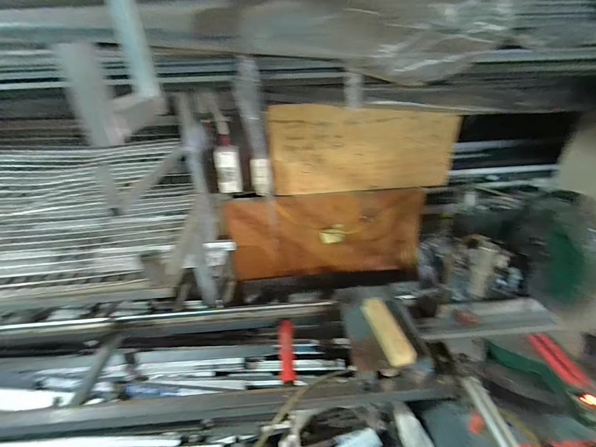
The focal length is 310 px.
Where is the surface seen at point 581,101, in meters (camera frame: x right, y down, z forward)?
(0.949, -0.409, 1.049)

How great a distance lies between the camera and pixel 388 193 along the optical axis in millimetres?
1150

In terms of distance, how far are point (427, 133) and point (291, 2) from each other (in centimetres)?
63.6

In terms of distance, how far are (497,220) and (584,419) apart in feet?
1.93

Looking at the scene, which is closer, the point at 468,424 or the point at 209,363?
the point at 468,424

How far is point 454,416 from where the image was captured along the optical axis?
33.84 inches

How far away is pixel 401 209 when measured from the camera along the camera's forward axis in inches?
47.64

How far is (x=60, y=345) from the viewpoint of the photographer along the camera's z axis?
1.22m

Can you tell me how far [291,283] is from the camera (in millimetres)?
1596

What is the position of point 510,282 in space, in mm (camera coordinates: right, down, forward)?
(722, 201, 1061)

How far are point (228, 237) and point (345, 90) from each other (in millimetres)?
731

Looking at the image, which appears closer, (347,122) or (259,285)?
(347,122)

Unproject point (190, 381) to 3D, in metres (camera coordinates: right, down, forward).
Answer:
(-0.343, 0.504, 0.988)

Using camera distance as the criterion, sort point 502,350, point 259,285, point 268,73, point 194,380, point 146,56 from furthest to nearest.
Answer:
1. point 259,285
2. point 194,380
3. point 502,350
4. point 268,73
5. point 146,56

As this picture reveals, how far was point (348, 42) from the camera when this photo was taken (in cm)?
66.8

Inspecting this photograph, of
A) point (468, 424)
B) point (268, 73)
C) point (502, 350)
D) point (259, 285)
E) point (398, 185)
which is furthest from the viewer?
point (259, 285)

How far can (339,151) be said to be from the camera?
1054mm

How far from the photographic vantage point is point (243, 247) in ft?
4.17

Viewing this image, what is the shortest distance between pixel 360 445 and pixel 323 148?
1020 millimetres

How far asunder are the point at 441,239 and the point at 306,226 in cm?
56.6

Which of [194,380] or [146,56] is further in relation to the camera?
[194,380]

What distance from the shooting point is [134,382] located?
1.00 m

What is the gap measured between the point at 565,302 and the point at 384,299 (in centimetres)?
47.1
